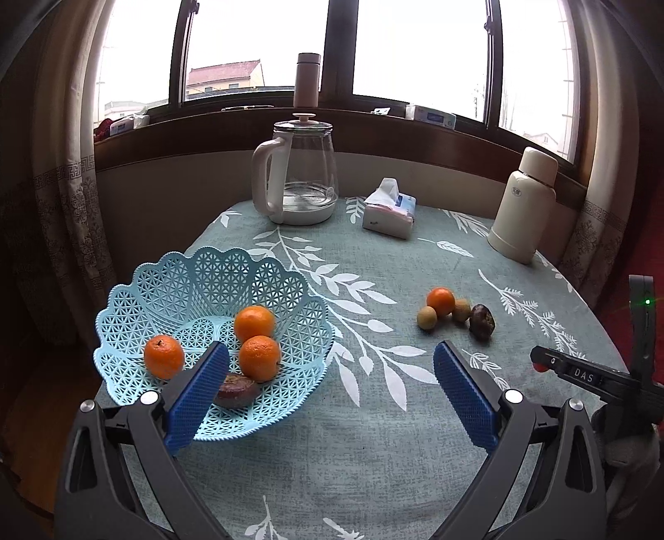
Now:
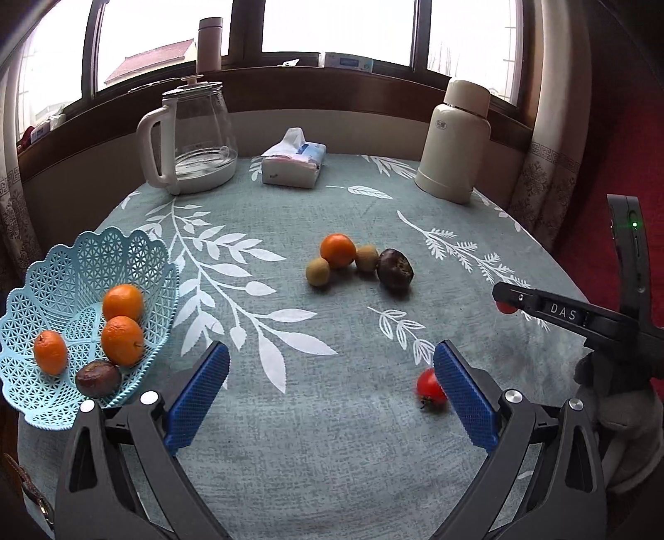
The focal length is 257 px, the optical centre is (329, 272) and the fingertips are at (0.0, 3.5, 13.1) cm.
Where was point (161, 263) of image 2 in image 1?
[297, 293]
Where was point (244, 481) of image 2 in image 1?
[373, 479]
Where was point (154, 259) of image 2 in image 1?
[288, 288]
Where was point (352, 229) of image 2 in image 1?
[445, 282]
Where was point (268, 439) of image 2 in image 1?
[396, 445]
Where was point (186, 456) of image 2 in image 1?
[324, 461]
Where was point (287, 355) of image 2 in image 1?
[407, 382]
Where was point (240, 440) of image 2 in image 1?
[373, 446]
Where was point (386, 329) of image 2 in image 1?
[475, 367]
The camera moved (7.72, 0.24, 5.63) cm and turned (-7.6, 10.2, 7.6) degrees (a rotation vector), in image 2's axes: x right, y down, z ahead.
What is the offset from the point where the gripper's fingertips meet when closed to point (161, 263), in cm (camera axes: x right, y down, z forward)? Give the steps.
In image 1: (297, 293)
Lens distortion: too large to triangulate
Depth by eye ≈ 20.0 cm
Right of the camera ≈ -15.6 cm
Down from the camera ≈ -0.8 cm
From the fingertips = (right, down, depth) − fingertips = (-15.6, -0.8, 20.0) − (0.0, 3.5, 13.1) = (-15.6, -4.3, 6.9) cm
Between the fingers? no
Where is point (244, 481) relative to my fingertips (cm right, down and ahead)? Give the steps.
In image 1: (373, 479)
Lens distortion: too large to triangulate
Depth by eye ≈ 11.1 cm
Right of the camera ≈ -5.2 cm
Down from the camera ≈ 12.8 cm
From the fingertips = (right, down, depth) − fingertips = (-5.2, 12.8, 11.1) − (0.0, 3.5, 13.1) = (-5.2, 9.3, -2.0) cm
Between the fingers? no
